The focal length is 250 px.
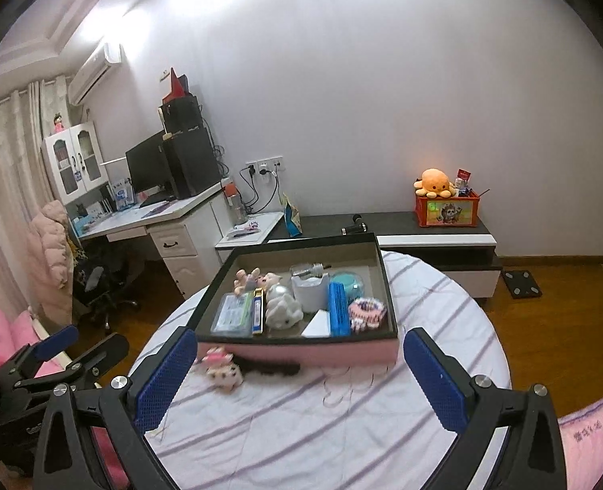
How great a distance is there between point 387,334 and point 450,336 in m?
0.11

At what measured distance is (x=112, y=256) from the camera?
162.0 centimetres

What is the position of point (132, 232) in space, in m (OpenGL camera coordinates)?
(-1.017, 0.090, -1.244)

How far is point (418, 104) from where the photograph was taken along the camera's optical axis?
102.3 cm

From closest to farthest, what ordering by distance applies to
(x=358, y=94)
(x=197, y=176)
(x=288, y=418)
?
(x=288, y=418), (x=358, y=94), (x=197, y=176)

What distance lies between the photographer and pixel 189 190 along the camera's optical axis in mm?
1248

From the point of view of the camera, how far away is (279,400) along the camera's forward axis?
0.25 metres

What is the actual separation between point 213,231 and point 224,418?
120.4cm

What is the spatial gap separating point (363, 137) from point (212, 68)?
3.304 ft

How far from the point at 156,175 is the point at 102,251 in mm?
891

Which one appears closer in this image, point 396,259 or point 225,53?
point 396,259

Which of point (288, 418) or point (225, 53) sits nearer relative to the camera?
point (288, 418)

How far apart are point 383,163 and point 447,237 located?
1.707ft

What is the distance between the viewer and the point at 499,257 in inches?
48.92

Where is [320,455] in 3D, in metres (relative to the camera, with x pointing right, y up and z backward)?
(0.019, -0.206, -0.178)

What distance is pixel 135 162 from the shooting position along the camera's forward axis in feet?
4.76

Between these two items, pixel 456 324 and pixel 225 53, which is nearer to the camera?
pixel 456 324

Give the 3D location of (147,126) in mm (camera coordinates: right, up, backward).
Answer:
(-1170, 936, -1476)

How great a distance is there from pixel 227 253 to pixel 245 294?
1.00m

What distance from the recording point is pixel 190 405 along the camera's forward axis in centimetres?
24.6

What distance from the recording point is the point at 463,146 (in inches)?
41.37

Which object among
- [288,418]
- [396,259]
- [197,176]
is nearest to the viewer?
[288,418]

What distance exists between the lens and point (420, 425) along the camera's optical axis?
17.9 cm
